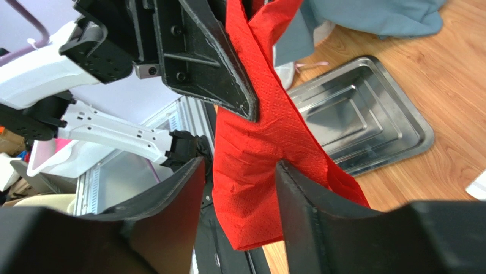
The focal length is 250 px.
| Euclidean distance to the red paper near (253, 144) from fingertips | 1.8cm |
